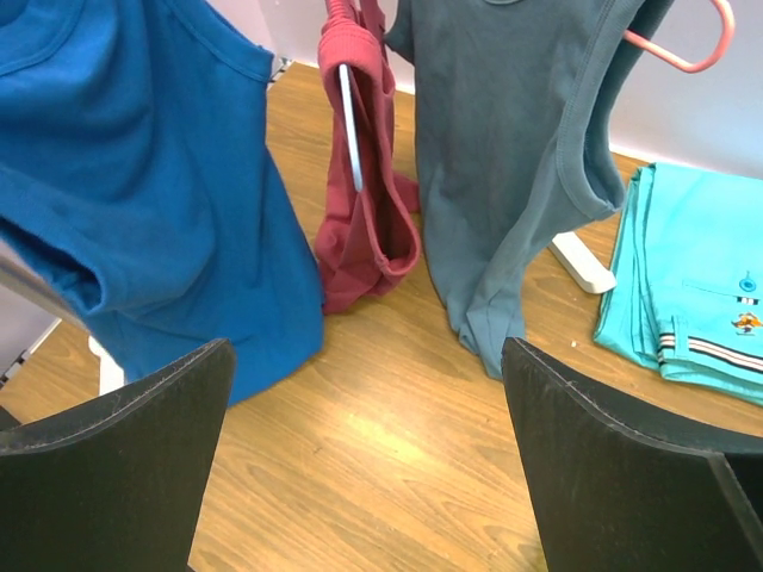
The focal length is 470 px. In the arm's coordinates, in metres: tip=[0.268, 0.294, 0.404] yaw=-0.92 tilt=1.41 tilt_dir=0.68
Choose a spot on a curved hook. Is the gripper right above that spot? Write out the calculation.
Curved hook: pixel (661, 53)
Going straight down, the gripper lands at: (437, 497)
Offset right in the picture ≈ 0.159 m
Offset up in the picture ≈ 0.188 m
Picture right, in the arm's axes = (cos(yaw), sin(yaw)) = (cos(-0.92), sin(-0.92)) = (0.606, -0.796)
Picture up, in the arm's axes = (-sin(yaw), cos(yaw)) = (0.796, 0.606)
Move = offset right × picture right + offset up × picture up = 0.159 × (0.606, -0.796) + 0.188 × (0.796, 0.606) = (0.246, -0.013) m
Goal = tip + move = (0.268, 0.294) + (0.246, -0.013) = (0.514, 0.281) m
Distance to move = √(0.246² + (-0.013)²) = 0.246 m
Lined up (within 0.02 m)? 0.246 ≥ 0.02, so no
